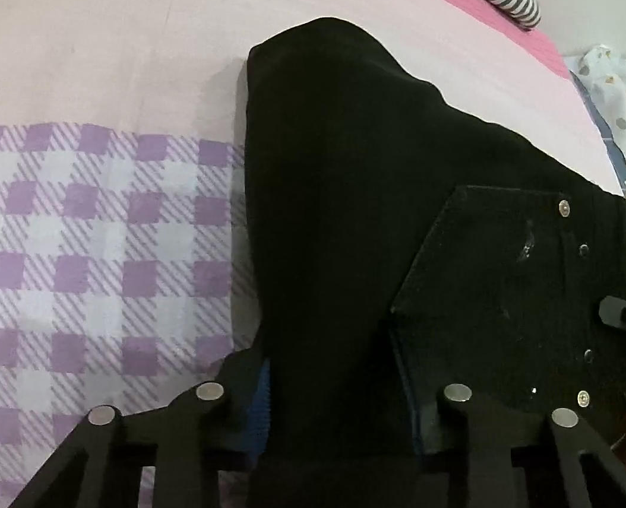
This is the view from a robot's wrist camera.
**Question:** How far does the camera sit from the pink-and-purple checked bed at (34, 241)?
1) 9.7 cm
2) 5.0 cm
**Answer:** 1) 9.7 cm

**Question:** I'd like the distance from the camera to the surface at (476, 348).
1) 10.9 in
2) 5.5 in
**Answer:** 2) 5.5 in

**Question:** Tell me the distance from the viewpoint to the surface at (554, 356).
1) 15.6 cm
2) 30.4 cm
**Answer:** 1) 15.6 cm

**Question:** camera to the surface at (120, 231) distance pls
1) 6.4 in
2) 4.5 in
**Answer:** 2) 4.5 in

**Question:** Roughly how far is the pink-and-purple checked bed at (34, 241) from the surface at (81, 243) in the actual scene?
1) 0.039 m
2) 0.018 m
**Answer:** 2) 0.018 m

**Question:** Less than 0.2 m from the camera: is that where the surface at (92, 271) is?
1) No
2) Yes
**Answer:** 2) Yes

